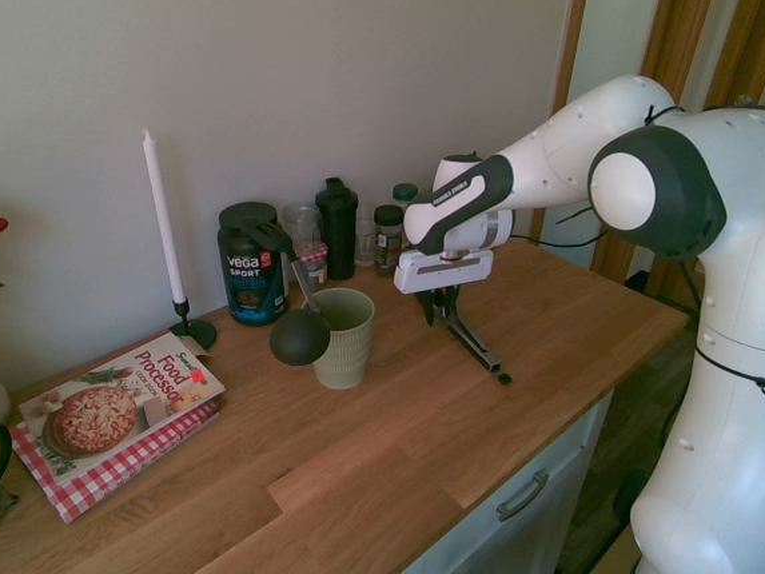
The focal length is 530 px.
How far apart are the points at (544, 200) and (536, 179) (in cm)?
3.3
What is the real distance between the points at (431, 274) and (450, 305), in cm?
10.3
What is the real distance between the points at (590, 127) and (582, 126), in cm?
1.0
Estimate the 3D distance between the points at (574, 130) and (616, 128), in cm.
4.6
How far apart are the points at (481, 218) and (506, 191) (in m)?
0.162
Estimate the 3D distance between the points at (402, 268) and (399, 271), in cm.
1.1
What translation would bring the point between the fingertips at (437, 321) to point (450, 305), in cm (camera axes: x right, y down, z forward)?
2.2, -3.5, -2.4
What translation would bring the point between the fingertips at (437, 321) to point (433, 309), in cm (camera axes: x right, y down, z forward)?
-1.4, -2.8, -3.6
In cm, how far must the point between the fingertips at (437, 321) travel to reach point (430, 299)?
7.3
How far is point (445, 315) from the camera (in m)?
1.070
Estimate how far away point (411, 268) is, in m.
0.955
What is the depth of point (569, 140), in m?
0.568
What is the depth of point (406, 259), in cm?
95.7
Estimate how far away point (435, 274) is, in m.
0.983
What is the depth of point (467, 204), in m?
0.705
